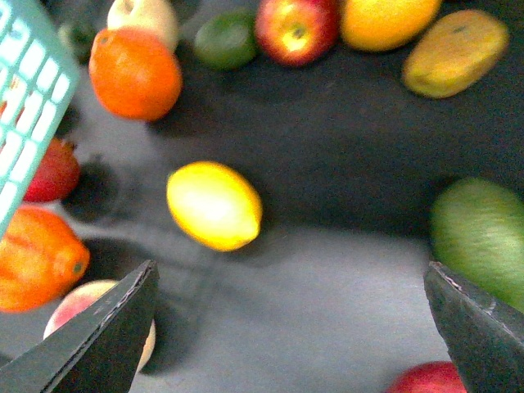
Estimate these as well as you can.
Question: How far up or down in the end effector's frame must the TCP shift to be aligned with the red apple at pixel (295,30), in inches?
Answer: up: 2.2 in

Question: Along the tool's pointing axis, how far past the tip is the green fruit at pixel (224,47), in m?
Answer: 0.297 m

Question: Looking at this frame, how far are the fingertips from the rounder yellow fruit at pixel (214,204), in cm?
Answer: 16.0 cm

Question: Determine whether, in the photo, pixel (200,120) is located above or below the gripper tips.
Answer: above

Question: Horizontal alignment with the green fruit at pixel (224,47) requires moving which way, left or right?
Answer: left

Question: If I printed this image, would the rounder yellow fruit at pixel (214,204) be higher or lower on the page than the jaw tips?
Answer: higher

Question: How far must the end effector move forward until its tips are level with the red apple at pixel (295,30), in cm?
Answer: 25.9 cm

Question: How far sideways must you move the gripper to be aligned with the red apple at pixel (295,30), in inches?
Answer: right: 0.9 in

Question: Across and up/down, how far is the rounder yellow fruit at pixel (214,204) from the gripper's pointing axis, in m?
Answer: left: 0.046 m, down: 0.059 m

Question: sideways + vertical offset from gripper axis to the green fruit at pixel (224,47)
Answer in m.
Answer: left: 0.048 m, up: 0.039 m

